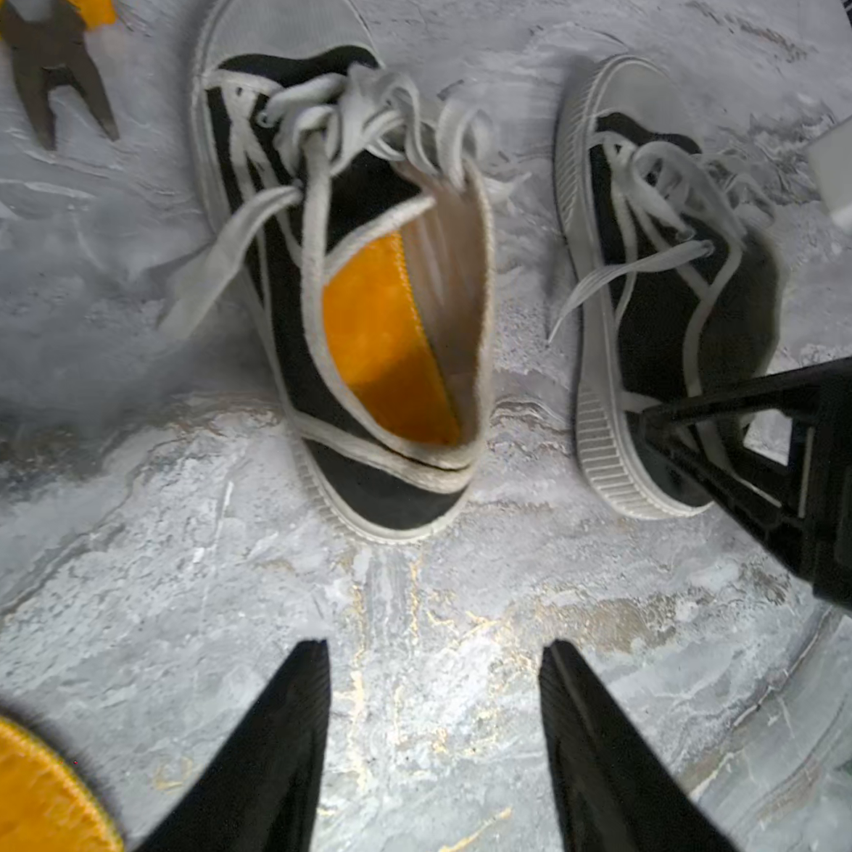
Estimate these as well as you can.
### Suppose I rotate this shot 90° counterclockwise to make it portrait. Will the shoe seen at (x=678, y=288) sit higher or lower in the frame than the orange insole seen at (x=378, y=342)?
higher

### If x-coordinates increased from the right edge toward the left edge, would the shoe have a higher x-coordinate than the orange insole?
no

